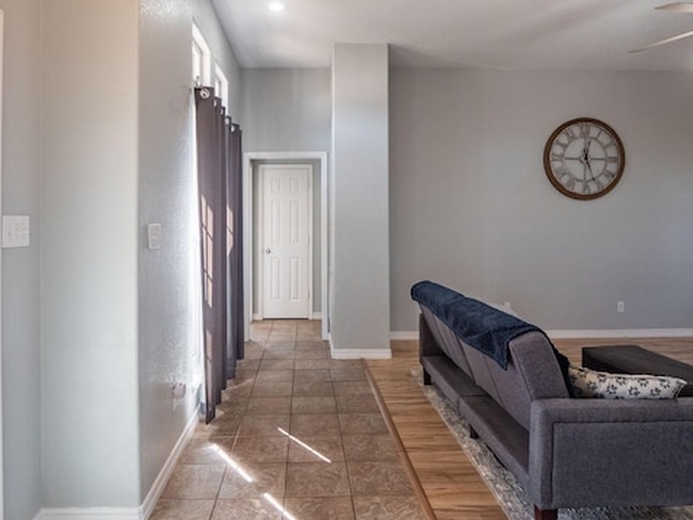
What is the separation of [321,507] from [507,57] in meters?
4.53

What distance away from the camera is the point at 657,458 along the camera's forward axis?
71.6 inches

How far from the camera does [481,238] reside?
5.13 metres

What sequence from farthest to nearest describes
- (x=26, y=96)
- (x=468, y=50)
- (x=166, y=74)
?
1. (x=468, y=50)
2. (x=166, y=74)
3. (x=26, y=96)

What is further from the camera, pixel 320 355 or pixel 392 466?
pixel 320 355

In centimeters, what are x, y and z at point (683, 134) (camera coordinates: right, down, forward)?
(384, -146, 526)

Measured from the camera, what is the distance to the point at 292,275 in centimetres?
605

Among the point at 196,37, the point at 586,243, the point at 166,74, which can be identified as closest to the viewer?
the point at 166,74

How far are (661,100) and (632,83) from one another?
0.39 metres

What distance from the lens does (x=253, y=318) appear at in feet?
19.7

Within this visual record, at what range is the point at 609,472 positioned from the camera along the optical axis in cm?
180

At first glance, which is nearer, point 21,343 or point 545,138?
point 21,343

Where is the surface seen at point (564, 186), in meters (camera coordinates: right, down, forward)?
(2.46, -0.85, 5.15)

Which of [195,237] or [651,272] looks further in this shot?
[651,272]

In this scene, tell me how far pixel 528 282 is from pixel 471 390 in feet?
9.39

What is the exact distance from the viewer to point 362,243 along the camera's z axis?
4326mm

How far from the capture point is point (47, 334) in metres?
1.80

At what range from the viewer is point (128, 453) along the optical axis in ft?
6.13

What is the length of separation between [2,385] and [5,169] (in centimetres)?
81

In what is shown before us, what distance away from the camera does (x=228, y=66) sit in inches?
160

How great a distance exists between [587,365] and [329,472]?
6.31 ft

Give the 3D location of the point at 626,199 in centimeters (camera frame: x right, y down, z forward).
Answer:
(318, -71, 524)

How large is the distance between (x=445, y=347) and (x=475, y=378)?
21.3 inches
